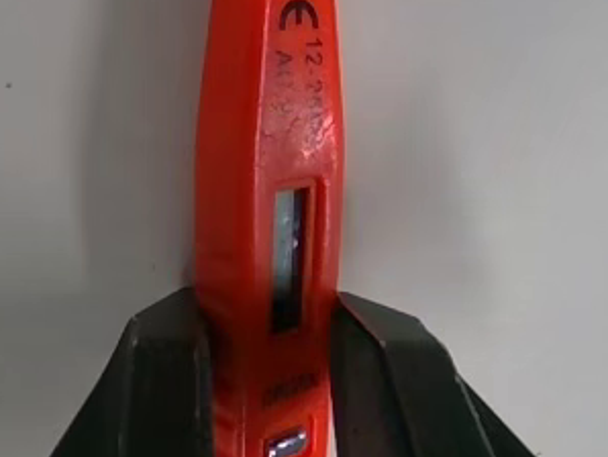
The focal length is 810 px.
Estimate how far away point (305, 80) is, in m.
0.083
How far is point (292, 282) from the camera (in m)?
0.091
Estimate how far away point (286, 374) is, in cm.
9.6
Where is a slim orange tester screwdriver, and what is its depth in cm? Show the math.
Position in the image: (268, 176)
Opposite edges: (193, 189), (340, 193)
Span in the image = √((340 - 193)² + (193 - 189)²) = 147 px
Real span ≈ 1.6 cm
Depth = focal length · real span / span in the image = 810 · 1.6 / 147 = 8.8 cm
